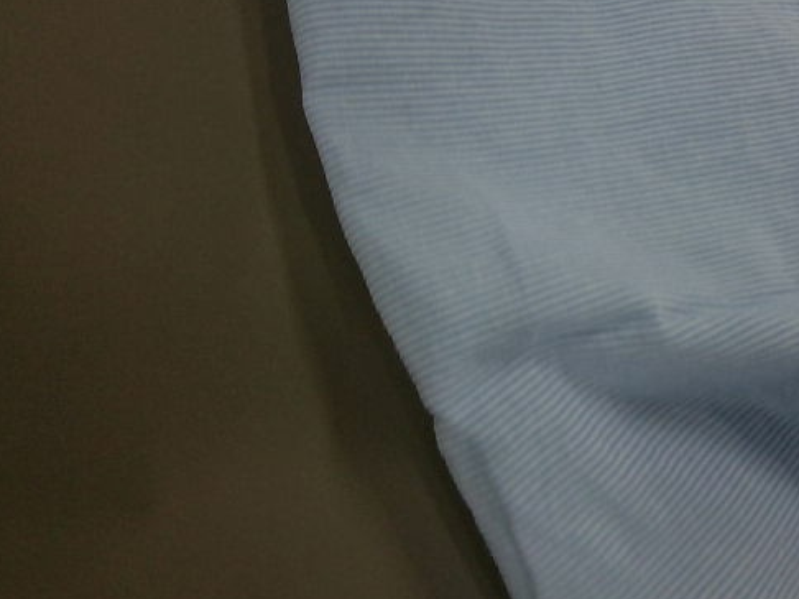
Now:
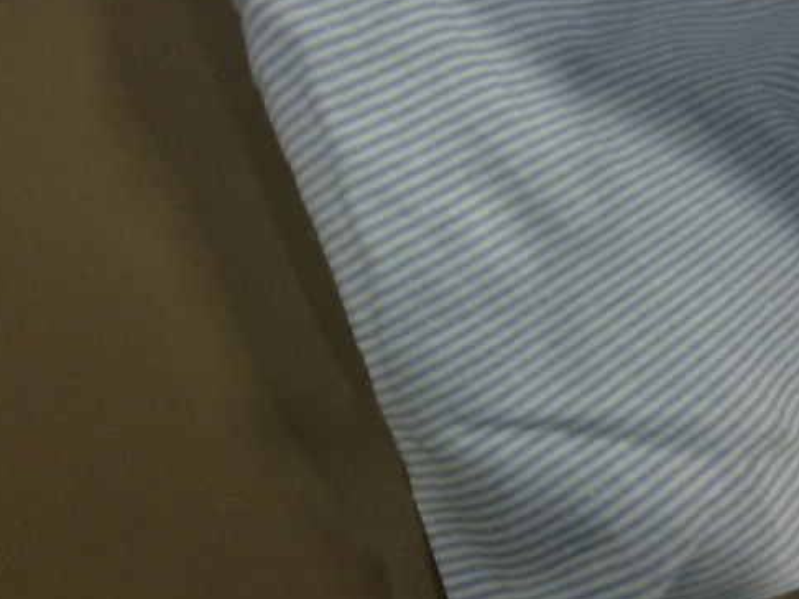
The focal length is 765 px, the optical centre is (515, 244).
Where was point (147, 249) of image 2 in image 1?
[389, 596]
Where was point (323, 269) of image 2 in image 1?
[493, 581]
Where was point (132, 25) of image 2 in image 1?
[361, 442]
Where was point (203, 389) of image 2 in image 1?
out of view
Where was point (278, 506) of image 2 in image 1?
out of view
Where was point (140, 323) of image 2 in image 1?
out of view
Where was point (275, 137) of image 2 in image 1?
[454, 495]
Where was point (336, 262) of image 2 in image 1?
[509, 586]
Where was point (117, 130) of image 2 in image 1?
[362, 518]
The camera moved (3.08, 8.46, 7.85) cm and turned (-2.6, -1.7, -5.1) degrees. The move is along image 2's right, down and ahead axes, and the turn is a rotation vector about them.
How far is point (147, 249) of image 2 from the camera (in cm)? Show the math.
In image 1: (389, 596)
Lens distortion: small
Without the rotation = (389, 596) rotated by (2.6, 1.7, 5.1) degrees = (386, 542)
Shift in y = 542 − 249 = 293 px
Pixels from centre = 542 − 244 = 298 px
Depth = (focal length × move down − pixels from centre × move ahead) ÷ shift = (765 × 8.46 − 298 × 7.85) ÷ 293 = (6471.9 − 2339.3) ÷ 293 = 4132.6 ÷ 293 = 14.1 cm
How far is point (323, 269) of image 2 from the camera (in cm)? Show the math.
In image 1: (493, 581)
Lens distortion: small
Without the rotation = (493, 581) rotated by (2.6, 1.7, 5.1) degrees = (488, 538)
Shift in y = 538 − 269 = 269 px
Pixels from centre = 538 − 244 = 294 px
Depth = (focal length × move down − pixels from centre × move ahead) ÷ shift = (765 × 8.46 − 294 × 7.85) ÷ 269 = (6471.9 − 2307.9) ÷ 269 = 4164 ÷ 269 = 15.5 cm
